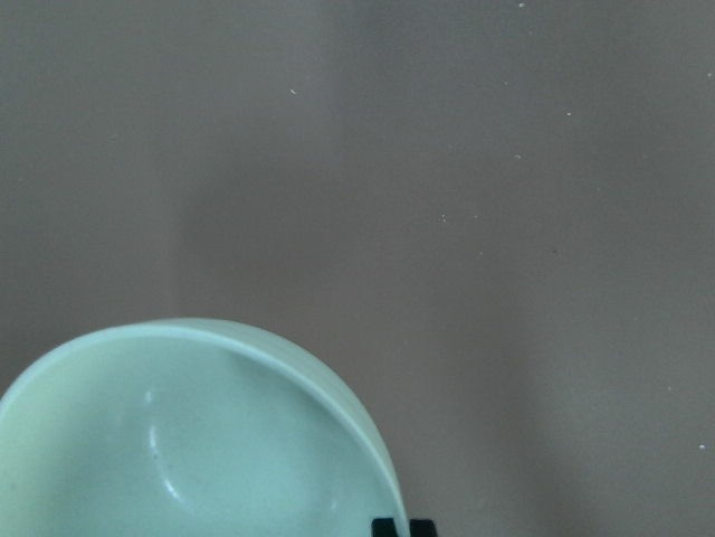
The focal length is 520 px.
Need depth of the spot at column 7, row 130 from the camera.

350 mm

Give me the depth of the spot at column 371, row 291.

306 mm

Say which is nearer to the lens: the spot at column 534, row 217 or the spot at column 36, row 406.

the spot at column 36, row 406

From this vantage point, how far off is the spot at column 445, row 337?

300 mm

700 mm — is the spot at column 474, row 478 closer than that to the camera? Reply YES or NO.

YES

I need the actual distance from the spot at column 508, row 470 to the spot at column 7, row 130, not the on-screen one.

391 mm

